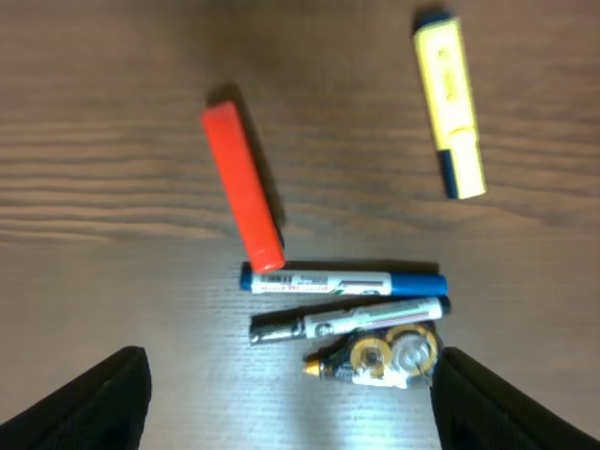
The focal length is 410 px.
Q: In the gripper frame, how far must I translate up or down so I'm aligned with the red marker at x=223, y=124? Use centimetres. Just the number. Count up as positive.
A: 2.0
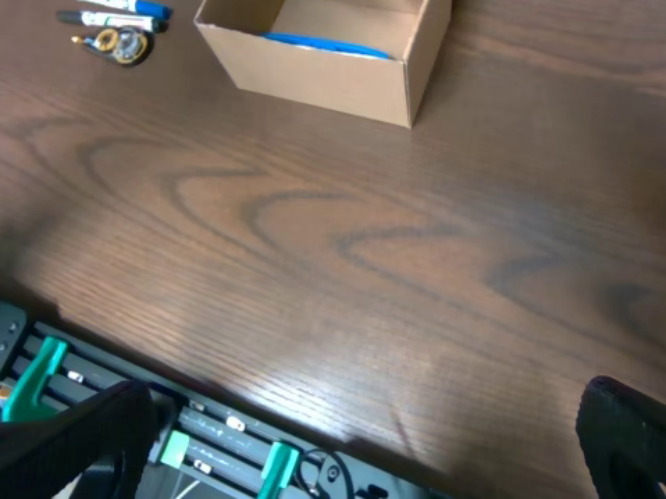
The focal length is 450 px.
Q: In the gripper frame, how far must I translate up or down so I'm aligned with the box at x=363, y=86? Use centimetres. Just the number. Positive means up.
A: 3.5
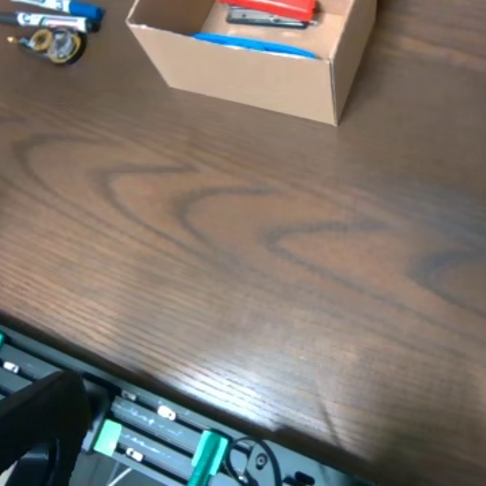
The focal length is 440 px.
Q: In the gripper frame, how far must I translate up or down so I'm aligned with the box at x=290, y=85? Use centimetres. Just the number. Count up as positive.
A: 3.5
